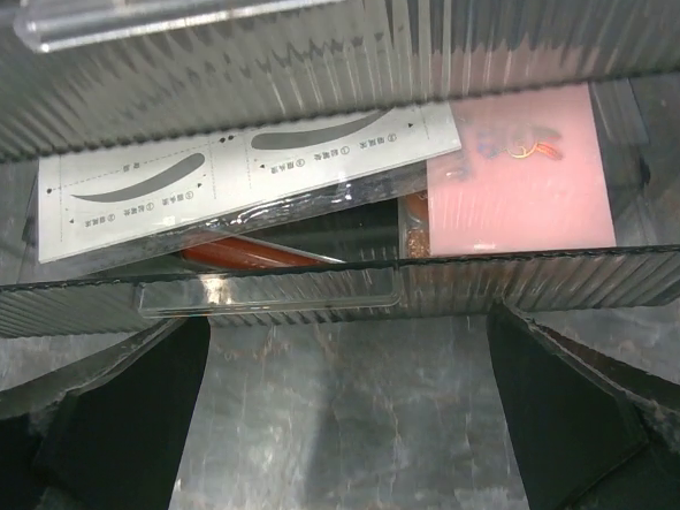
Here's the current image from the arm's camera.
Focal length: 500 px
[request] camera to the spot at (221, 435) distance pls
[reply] 21.8 cm.
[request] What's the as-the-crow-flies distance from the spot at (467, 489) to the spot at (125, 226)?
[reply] 15.8 cm.
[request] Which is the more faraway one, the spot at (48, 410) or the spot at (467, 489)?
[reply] The spot at (467, 489).
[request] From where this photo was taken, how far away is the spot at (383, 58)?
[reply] 11.3 cm.
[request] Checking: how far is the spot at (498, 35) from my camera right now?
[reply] 10.8 cm.
